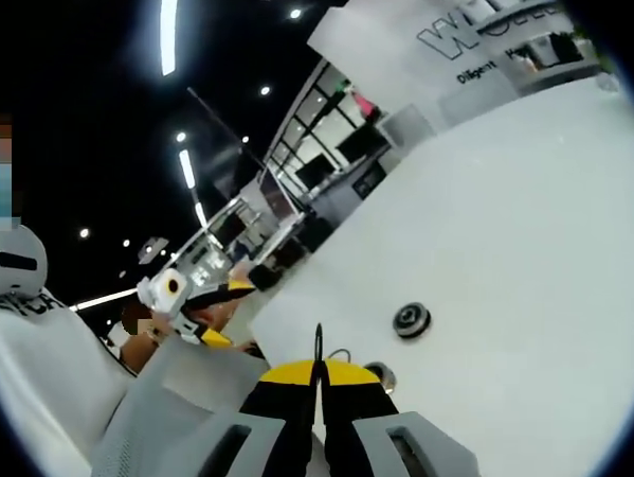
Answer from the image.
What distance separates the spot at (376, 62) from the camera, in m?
Somewhere near 1.818 m.
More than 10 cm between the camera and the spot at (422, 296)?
Yes
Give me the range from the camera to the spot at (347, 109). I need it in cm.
That's 321.3 cm.
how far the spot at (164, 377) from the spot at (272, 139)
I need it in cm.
They're about 499.1 cm apart.
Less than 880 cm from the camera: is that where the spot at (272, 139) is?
Yes
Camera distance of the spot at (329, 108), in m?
Roughly 3.384 m from the viewpoint.
